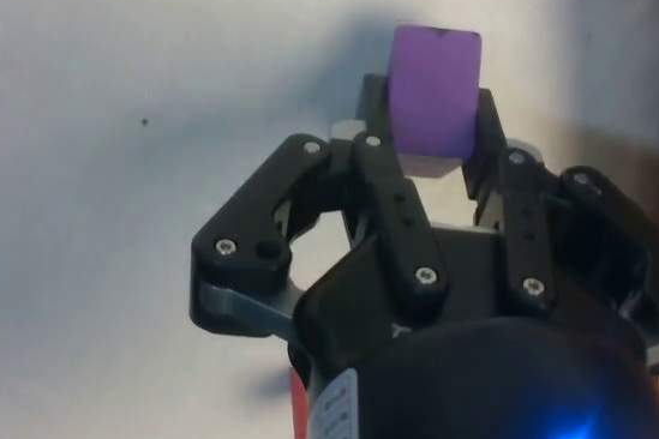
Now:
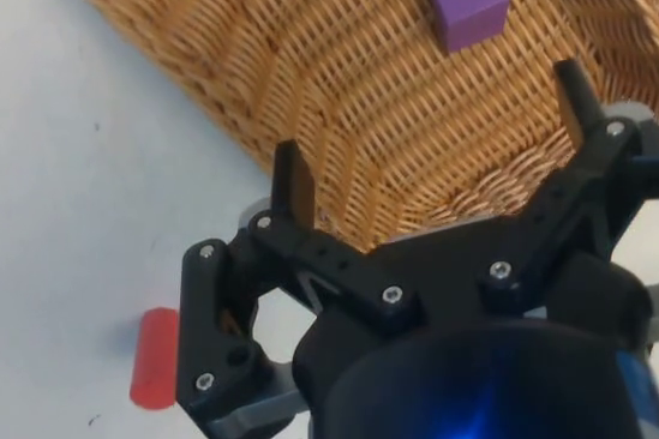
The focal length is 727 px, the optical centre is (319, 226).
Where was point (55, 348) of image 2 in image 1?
[180, 364]
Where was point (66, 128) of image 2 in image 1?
hidden
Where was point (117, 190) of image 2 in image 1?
hidden
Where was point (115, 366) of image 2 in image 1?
[233, 402]
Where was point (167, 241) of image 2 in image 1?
hidden
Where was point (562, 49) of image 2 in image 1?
out of view
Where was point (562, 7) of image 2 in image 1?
out of view
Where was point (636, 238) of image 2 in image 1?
out of view
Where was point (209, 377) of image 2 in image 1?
moved
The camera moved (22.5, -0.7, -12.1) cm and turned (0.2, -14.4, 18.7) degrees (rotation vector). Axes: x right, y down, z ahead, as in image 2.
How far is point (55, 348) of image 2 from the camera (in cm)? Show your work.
Same point in image 1: (180, 364)
Lens distortion: small
Without the rotation = (180, 364) rotated by (-0.2, 14.4, -18.7) degrees = (413, 373)
Parallax in x = 413 - 55 = 358 px
Pixels from centre = 413 - 319 = 94 px
Depth = (focal length × move right - pixels from centre × move ahead) / parallax = (727 × 22.5 - 94 × (-12.1)) / 358 = (16357.5 - (-1137.4)) / 358 = 17494.9 / 358 = 48.9 cm
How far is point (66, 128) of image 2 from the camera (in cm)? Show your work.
Same point in image 1: hidden, so can't triangulate
Depth ≈ 39.6 cm
